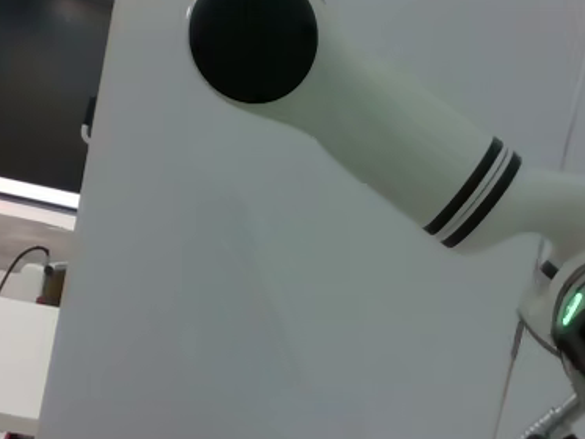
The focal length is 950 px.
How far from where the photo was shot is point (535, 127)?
730 mm

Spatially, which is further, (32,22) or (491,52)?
(32,22)

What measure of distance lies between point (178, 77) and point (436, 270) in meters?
0.251

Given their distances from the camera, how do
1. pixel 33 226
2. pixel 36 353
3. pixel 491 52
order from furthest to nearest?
1. pixel 33 226
2. pixel 36 353
3. pixel 491 52

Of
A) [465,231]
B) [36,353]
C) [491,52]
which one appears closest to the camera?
[465,231]

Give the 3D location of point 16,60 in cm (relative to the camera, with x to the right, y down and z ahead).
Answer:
(-129.9, -74.8, 459.2)

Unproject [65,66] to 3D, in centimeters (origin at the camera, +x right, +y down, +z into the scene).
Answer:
(-107.4, -72.1, 459.0)

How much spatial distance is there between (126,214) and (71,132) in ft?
13.135

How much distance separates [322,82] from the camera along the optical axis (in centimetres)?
44.2

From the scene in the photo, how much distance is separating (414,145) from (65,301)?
39.7cm

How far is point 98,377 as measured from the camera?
0.758 meters

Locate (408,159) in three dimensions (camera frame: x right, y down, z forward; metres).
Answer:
(0.056, -0.029, 0.457)

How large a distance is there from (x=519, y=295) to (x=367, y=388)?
0.140m

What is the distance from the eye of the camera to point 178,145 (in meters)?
0.745

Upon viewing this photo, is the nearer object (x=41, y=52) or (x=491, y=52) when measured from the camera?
(x=491, y=52)

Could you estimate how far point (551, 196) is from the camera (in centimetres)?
47.4

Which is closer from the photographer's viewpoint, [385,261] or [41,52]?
[385,261]

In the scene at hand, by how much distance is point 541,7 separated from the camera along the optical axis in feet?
2.379

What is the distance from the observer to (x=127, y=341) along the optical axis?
755mm

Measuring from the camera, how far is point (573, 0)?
0.724 metres

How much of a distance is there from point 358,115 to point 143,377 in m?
0.383

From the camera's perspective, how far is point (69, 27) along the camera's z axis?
457.2 centimetres

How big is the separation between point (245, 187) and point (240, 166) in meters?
0.016
